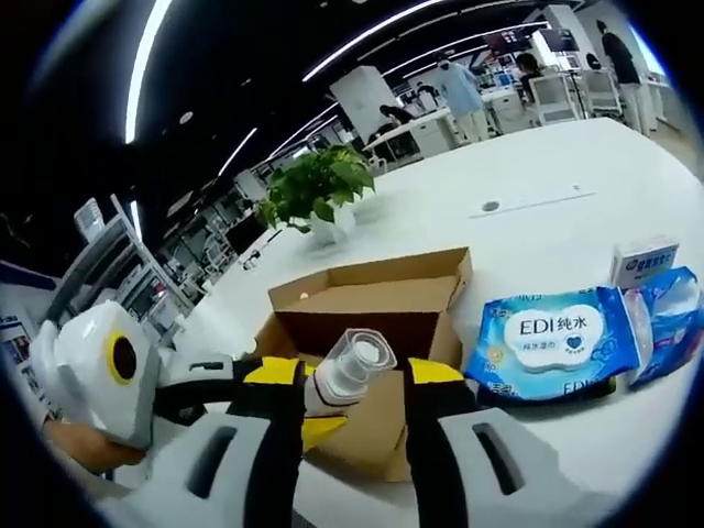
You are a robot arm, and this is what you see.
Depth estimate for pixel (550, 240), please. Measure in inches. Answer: 10.4 in.
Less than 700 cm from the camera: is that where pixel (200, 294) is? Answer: Yes.
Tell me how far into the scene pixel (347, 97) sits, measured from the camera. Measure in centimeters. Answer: 459.2 cm.
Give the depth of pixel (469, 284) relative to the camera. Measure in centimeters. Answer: 31.2 cm.
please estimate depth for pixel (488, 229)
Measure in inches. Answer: 14.7 in.
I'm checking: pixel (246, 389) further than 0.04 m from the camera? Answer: Yes.
